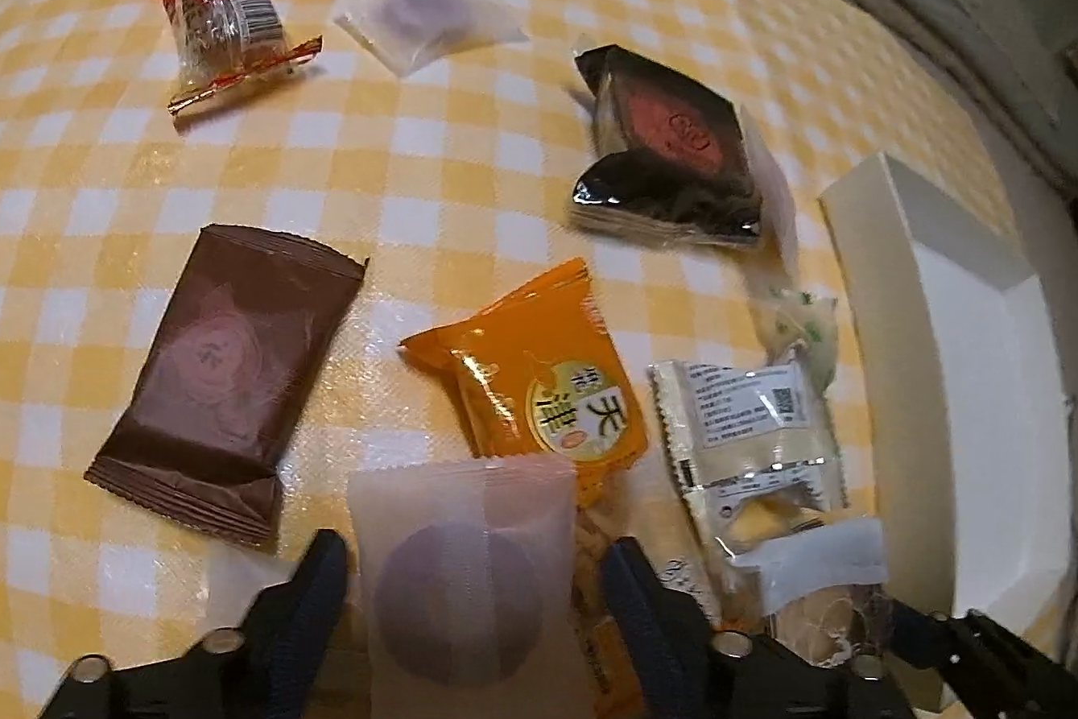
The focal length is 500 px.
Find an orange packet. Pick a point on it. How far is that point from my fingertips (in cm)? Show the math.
Where the fingertips would meet: at (470, 537), depth ≈ 13.1 cm
Orange packet: at (538, 377), depth ≈ 12.3 cm
Ahead = object depth - fingertip depth = 12.3 - 13.1 = -0.8 cm
Right of the fingertips ≈ 1.7 cm
Down from the fingertips ≈ -4.2 cm
Distance = sqrt(ahead^2 + right^2 + down^2) = sqrt((-0.8)^2 + 1.7^2 + (-4.2)^2) = 4.6 cm
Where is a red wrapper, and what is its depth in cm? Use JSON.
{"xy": [224, 14], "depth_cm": 11.5}
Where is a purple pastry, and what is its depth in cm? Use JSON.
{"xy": [465, 578], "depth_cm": 10.1}
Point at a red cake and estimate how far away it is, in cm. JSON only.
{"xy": [675, 159], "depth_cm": 13.5}
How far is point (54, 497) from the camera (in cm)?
10.0
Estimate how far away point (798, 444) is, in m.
0.133
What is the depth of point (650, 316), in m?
0.150
